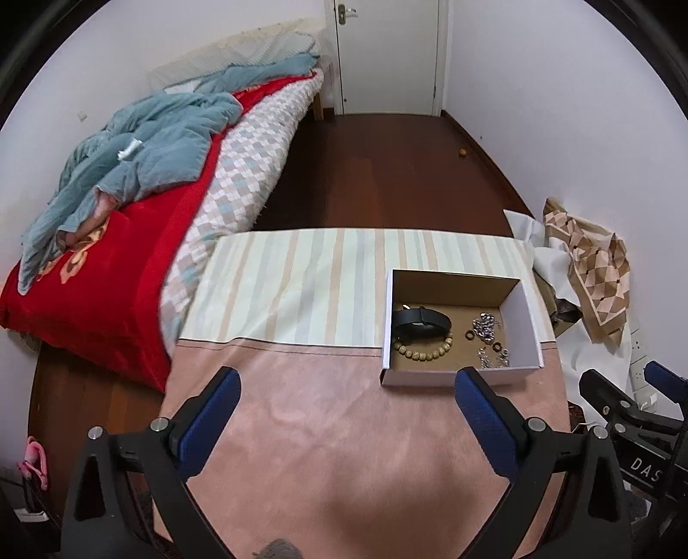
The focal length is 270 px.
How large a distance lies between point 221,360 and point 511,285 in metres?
0.396

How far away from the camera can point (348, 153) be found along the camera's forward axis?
4.828 feet

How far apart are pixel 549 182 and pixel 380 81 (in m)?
1.614

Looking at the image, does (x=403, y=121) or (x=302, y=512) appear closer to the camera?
(x=302, y=512)

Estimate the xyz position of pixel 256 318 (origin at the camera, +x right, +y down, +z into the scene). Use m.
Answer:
(-0.124, 0.037, 0.351)

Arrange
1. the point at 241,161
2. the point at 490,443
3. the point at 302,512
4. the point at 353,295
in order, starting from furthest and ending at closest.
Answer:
the point at 241,161, the point at 353,295, the point at 302,512, the point at 490,443

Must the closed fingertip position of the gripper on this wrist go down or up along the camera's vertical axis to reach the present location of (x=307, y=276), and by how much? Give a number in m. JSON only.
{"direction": "up", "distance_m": 0.057}

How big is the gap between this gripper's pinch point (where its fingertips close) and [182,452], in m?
0.089

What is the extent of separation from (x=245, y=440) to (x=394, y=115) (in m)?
2.404

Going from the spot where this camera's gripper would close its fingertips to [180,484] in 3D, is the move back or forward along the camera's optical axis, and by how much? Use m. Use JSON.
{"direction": "back", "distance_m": 0.087}

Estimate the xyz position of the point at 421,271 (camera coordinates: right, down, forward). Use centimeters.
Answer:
(8.8, -2.3, 29.9)

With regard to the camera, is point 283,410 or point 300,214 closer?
point 283,410

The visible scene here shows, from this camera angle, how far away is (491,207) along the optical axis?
1153 mm

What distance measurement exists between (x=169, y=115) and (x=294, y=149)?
101.4 centimetres

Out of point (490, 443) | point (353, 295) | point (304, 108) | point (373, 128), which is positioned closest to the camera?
point (490, 443)

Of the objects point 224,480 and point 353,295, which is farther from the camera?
point 353,295

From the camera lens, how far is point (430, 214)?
1123 mm

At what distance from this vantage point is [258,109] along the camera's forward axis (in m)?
0.830

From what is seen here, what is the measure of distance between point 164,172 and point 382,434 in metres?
0.691

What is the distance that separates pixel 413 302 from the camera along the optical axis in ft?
1.153

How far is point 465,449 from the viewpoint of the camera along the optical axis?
24.5 centimetres

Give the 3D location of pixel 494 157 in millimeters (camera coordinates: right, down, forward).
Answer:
(890, -807, 1250)

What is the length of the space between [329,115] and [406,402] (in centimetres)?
232.1

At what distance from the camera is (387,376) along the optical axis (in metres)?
0.262

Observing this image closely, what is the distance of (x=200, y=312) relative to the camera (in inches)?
14.39

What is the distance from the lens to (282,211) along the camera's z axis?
1.177 meters

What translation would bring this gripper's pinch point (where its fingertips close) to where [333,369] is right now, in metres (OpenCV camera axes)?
(-0.016, 0.060, 0.183)
